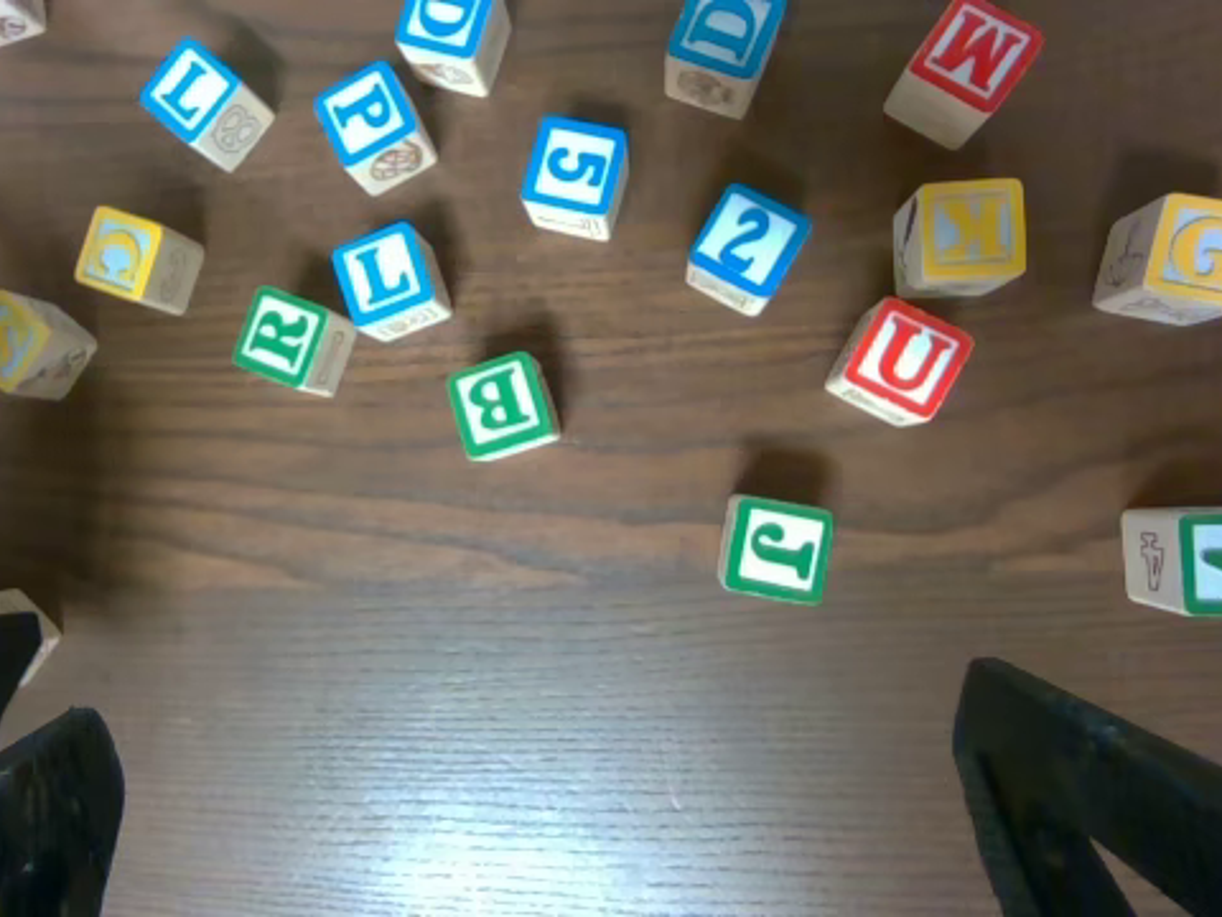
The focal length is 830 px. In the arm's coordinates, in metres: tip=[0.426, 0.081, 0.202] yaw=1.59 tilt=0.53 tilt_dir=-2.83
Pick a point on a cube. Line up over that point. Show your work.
Cube: pixel (1187, 250)
Spot straight below the gripper: (606, 595)
Error right in the picture ≈ 0.174 m
Error up in the picture ≈ 0.109 m
Picture right, in the arm's axes = (cos(yaw), sin(yaw)) = (cos(1.59), sin(1.59)) = (-0.019, 1.000)
Picture up, in the arm's axes = (-sin(yaw), cos(yaw)) = (-1.000, -0.019)
Move = error right * picture right + error up * picture up = 0.174 * (-0.019, 1.000) + 0.109 * (-1.000, -0.019) = (-0.112, 0.172) m
New position = tip + move = (0.426, 0.081) + (-0.112, 0.172) = (0.314, 0.253) m
Distance to move = sqrt((-0.112)^2 + 0.172^2) = 0.205 m
Already lined up (within 0.02 m)? 0.205 >= 0.02, so no
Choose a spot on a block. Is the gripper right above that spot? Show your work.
Block: pixel (905, 357)
Spot straight below the gripper: (606, 595)
Error right in the picture ≈ 0.095 m
Error up in the picture ≈ 0.079 m
Picture right, in the arm's axes = (cos(yaw), sin(yaw)) = (cos(1.59), sin(1.59)) = (-0.019, 1.000)
Picture up, in the arm's axes = (-sin(yaw), cos(yaw)) = (-1.000, -0.019)
Move = error right * picture right + error up * picture up = 0.095 * (-0.019, 1.000) + 0.079 * (-1.000, -0.019) = (-0.081, 0.093) m
New position = tip + move = (0.426, 0.081) + (-0.081, 0.093) = (0.345, 0.174) m
Distance to move = sqrt((-0.081)^2 + 0.093^2) = 0.123 m
Lined up (within 0.02 m)? 0.123 >= 0.02, so no
